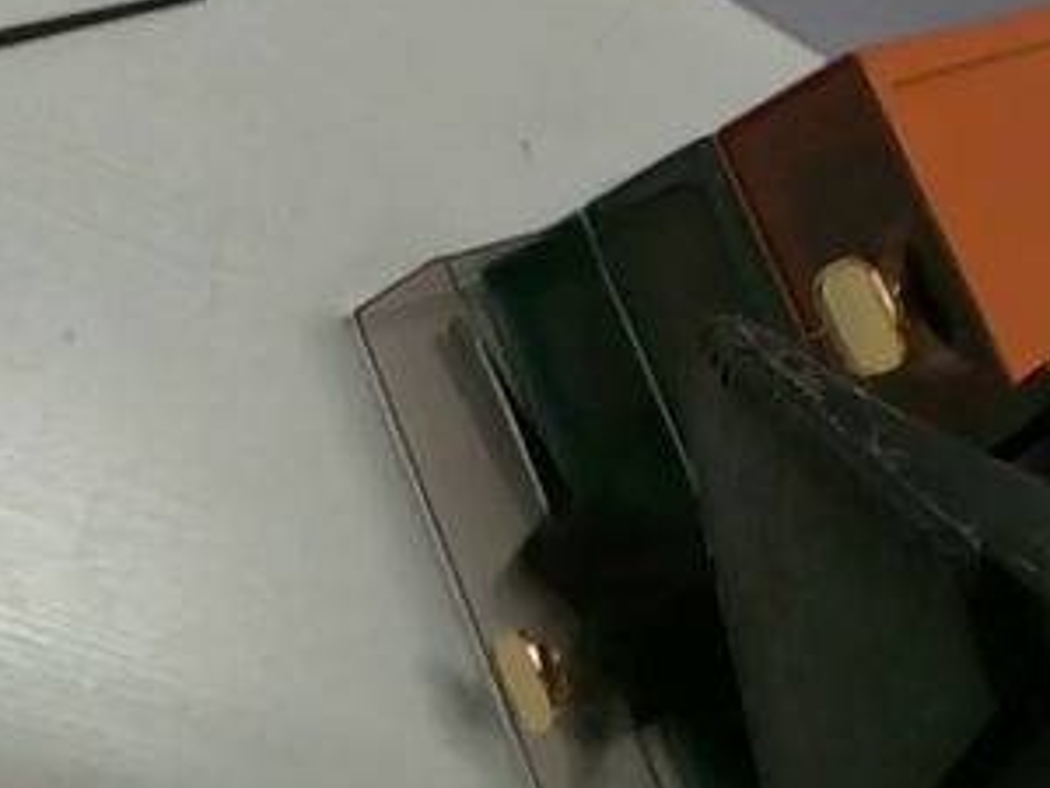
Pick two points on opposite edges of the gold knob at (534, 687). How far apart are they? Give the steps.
True size ~ 4.0 cm
Edge pixels: (514, 627), (549, 730)
Size in pixels = sqrt((549 - 514)**2 + (730 - 627)**2) = 109 px
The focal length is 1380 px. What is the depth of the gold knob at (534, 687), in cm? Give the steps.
Depth = focal length * true size / size in pixels = 1380 * 4.0 / 109 = 50.6 cm
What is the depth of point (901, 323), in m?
0.45
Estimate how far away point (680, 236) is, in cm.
52.9
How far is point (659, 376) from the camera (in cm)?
55.3
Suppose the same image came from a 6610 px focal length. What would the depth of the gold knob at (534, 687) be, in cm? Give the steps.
Depth = focal length * true size / size in pixels = 6610 * 4.0 / 109 = 242.6 cm
